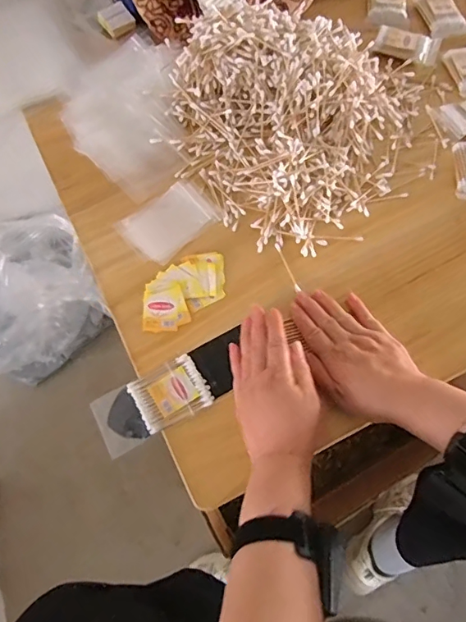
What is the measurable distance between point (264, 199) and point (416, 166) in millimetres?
219

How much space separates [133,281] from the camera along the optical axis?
1.861ft

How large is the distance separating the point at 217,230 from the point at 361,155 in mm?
219

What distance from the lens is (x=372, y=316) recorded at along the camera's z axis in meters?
0.54

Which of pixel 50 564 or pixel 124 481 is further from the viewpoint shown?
pixel 124 481

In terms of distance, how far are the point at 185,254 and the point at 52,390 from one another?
613 mm

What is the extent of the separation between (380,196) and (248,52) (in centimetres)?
24.9

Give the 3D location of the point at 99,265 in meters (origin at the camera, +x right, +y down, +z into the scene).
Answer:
(-0.160, -0.055, 0.574)

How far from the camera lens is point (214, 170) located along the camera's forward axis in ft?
2.05

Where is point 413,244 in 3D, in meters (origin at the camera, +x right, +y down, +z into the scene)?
(0.223, -0.081, 0.590)

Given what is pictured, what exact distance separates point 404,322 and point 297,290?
0.417 ft

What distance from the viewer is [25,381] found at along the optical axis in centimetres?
102.9

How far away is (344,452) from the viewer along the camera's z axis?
873 mm

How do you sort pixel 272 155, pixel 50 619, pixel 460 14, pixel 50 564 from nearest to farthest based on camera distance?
pixel 50 619
pixel 272 155
pixel 460 14
pixel 50 564

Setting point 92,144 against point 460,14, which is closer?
point 92,144

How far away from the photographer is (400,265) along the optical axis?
1.881ft

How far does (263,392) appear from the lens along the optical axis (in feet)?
1.50

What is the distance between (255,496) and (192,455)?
0.10 m

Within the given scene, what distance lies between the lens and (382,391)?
1.518 feet

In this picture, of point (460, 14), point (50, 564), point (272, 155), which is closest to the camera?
point (272, 155)

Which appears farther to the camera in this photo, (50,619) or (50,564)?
(50,564)

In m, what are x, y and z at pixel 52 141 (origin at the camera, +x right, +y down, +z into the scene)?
(-0.239, -0.225, 0.635)

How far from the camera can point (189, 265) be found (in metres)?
0.57
